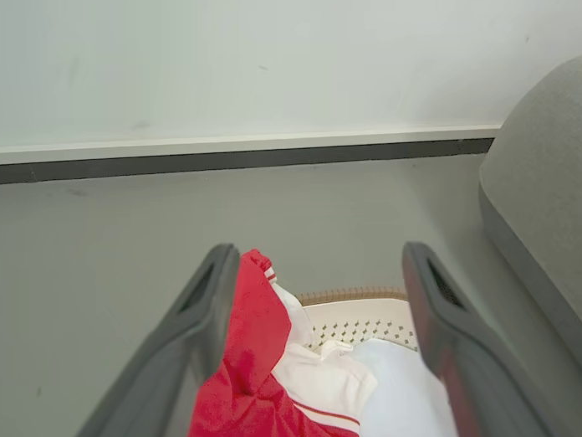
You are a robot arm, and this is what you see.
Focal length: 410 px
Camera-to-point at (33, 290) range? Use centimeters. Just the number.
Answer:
56.6
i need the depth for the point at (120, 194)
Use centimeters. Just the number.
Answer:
70.8
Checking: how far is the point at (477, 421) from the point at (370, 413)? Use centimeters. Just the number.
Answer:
40.7
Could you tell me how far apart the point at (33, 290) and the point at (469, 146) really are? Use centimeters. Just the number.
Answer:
84.1
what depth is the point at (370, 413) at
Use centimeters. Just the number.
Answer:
42.5
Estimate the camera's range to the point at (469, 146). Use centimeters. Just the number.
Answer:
87.3
